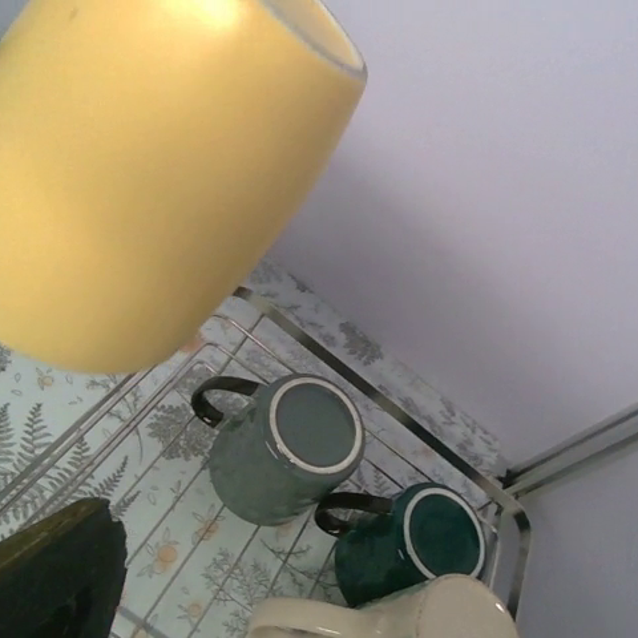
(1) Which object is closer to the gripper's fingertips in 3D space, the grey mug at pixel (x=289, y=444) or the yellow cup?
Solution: The yellow cup.
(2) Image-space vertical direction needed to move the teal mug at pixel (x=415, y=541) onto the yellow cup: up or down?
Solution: Up.
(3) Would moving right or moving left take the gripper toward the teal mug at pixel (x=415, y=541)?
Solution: Right.
